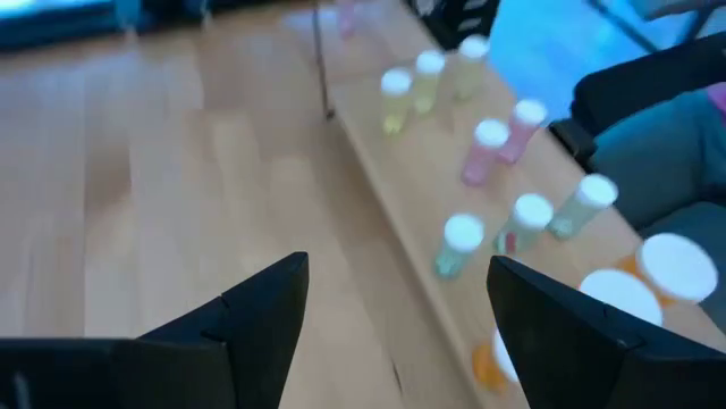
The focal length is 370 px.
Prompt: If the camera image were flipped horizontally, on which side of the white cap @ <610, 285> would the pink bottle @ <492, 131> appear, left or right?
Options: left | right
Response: right

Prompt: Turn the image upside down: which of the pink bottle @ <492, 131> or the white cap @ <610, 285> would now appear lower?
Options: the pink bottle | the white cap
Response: the pink bottle

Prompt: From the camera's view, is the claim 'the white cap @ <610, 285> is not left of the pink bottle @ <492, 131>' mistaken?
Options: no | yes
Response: no

